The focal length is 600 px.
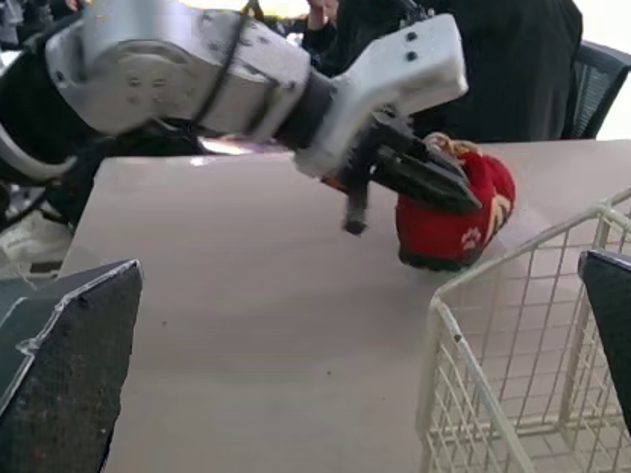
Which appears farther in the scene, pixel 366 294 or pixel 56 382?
pixel 366 294

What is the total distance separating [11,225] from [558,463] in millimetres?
333

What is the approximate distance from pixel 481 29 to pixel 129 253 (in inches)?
21.02

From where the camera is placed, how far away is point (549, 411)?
1.059 ft

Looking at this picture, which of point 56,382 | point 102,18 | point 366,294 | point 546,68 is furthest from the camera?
point 546,68

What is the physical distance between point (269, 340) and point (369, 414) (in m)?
0.082

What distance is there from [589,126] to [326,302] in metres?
0.579

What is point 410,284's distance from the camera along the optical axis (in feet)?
1.398

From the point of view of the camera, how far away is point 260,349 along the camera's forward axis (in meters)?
0.365

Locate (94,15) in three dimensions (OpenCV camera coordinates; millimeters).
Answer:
(-114, -114, 301)

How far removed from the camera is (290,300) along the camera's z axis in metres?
0.407

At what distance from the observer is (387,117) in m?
0.338

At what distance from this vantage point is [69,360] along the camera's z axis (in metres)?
0.073

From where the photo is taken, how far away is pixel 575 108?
80.2 cm

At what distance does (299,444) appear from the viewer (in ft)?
0.997

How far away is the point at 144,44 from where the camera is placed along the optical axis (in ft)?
0.937

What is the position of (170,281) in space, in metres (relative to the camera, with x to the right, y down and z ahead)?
(-0.103, 0.032, 0.427)

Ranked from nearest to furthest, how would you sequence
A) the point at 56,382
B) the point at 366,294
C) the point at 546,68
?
the point at 56,382
the point at 366,294
the point at 546,68

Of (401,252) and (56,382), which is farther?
(401,252)

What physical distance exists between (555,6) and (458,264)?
51.6 centimetres

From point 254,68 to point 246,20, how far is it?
0.099ft

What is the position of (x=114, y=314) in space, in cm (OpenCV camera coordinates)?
(-3.0, 1.1, 8.8)
